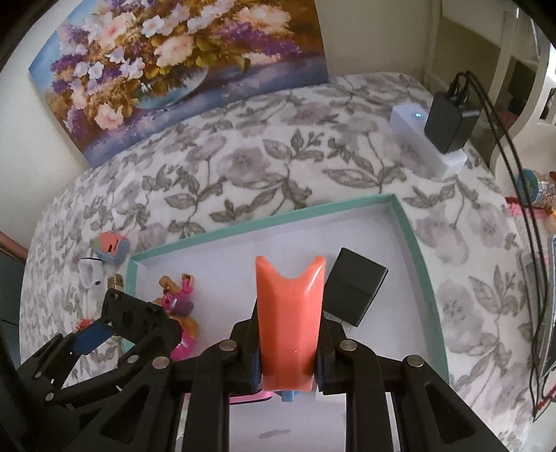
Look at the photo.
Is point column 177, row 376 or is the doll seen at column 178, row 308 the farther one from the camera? the doll seen at column 178, row 308
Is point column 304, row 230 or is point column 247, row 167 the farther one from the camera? point column 247, row 167
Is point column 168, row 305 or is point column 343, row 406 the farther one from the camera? point column 168, row 305
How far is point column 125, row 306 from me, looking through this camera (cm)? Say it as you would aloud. thirteen centimetres
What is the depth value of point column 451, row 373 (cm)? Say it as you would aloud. twelve centimetres
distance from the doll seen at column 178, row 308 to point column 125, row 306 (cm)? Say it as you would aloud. six centimetres
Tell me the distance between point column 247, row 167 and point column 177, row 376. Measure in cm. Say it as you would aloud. twenty-five centimetres
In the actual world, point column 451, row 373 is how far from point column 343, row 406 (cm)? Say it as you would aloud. eleven centimetres
